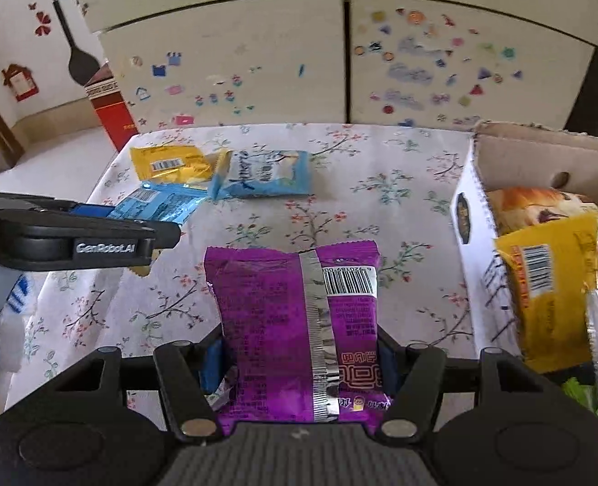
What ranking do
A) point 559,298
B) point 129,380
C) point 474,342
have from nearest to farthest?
point 129,380, point 559,298, point 474,342

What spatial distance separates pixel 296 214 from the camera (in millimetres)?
279

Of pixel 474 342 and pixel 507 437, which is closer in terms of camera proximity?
pixel 507 437

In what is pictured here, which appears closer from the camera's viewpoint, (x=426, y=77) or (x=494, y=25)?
(x=494, y=25)

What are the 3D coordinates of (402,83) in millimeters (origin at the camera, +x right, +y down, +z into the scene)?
(103, -161, 303)

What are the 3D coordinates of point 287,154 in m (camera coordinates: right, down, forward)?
(-0.011, -0.084, 0.317)

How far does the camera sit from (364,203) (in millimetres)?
279

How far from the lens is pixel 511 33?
0.228 m

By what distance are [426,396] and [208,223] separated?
245mm

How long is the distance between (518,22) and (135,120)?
17.48 inches

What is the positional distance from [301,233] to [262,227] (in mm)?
33

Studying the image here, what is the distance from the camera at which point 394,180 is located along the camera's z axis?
0.963 feet

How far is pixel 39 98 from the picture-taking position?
0.850m

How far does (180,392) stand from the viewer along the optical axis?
6.7 centimetres

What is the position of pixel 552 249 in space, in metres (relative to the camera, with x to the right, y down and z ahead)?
(0.132, 0.003, 0.140)

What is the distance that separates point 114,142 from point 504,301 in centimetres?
72.7

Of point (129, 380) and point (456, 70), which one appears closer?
point (129, 380)

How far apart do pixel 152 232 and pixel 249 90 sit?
0.756 ft

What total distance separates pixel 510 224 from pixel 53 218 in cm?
25.4

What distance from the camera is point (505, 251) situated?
15.9cm

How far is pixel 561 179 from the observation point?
0.214 m

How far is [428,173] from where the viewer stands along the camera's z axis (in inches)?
11.68

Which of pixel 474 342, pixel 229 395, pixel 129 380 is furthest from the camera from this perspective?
pixel 474 342
